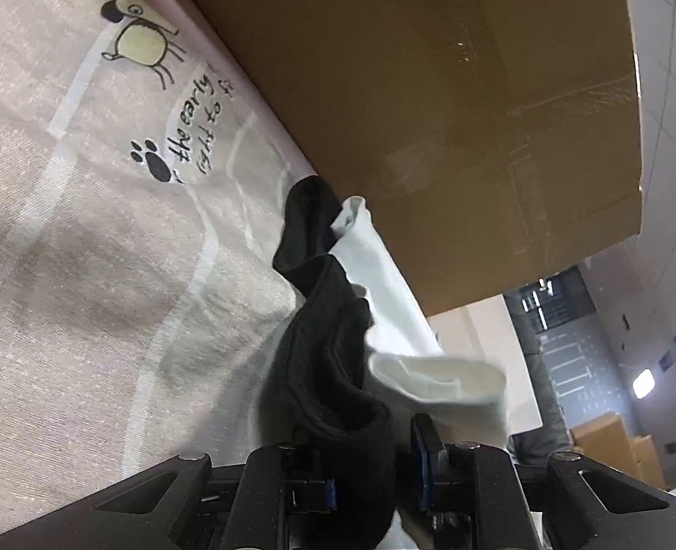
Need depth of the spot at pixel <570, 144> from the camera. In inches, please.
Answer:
I'd estimate 13.4 inches.
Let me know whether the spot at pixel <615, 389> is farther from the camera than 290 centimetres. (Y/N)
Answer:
Y
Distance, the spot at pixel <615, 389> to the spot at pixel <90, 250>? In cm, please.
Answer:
About 568.7 centimetres apart.
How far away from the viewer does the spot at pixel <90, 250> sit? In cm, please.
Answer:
Depth: 9.0 centimetres.
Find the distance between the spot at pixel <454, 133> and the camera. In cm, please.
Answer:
About 33.1 centimetres from the camera.
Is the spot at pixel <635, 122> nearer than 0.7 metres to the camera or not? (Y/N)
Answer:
Y
